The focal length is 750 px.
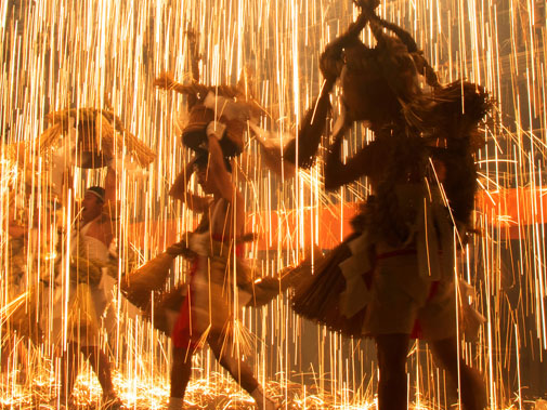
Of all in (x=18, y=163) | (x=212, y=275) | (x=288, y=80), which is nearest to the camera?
(x=212, y=275)

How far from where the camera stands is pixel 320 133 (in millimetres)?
2802

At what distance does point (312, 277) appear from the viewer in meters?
2.70

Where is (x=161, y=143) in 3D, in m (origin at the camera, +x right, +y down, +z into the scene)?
(-1.05, -0.58, 7.04)

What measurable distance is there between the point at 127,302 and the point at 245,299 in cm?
94

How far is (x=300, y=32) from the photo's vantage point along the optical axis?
11521 millimetres

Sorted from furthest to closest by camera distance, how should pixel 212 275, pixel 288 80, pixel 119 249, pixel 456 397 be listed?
pixel 288 80, pixel 119 249, pixel 212 275, pixel 456 397

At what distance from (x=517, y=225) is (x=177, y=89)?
234cm

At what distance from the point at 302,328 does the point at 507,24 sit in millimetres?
5820

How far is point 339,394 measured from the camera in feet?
16.9

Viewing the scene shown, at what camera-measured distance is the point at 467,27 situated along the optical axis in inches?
396

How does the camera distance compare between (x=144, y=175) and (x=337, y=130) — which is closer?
(x=337, y=130)

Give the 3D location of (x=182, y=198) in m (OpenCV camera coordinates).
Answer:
(-0.44, -0.03, 3.66)

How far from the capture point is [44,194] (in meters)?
4.37

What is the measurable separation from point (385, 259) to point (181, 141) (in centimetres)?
158

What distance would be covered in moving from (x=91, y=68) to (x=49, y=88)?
693 mm

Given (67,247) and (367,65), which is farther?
(67,247)

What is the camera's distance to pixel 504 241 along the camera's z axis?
5.44 m

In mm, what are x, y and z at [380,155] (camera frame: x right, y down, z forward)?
(372, -175, 2667)

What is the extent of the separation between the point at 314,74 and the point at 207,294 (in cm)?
751

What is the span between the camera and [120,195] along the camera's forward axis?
169 inches

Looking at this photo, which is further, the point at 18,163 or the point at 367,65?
the point at 18,163

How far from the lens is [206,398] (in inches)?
185
